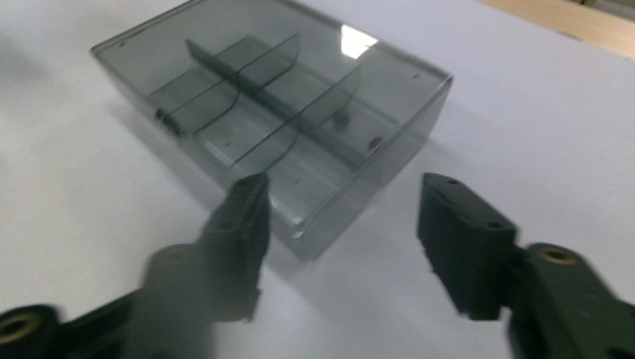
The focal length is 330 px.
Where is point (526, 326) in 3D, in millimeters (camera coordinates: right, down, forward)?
(41, 29, 63)

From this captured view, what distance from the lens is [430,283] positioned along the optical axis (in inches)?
6.42

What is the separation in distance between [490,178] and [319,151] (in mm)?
105

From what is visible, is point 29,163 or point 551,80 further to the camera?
point 551,80

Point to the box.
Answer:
[285, 96]

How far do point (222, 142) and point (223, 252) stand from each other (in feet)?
0.520

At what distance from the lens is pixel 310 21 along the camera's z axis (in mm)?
226

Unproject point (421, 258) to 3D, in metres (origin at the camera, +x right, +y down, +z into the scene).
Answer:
(0.055, 0.042, 0.171)

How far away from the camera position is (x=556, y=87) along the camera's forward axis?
239mm

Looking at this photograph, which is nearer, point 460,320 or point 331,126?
point 460,320

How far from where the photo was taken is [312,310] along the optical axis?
0.158 m

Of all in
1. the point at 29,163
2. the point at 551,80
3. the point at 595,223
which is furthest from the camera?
the point at 551,80

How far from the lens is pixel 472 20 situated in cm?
29.0

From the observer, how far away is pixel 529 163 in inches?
7.95

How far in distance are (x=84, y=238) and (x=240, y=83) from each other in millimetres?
133

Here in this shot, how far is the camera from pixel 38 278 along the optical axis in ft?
0.558

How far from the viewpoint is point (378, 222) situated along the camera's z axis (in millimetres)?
182

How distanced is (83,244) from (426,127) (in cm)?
20.6
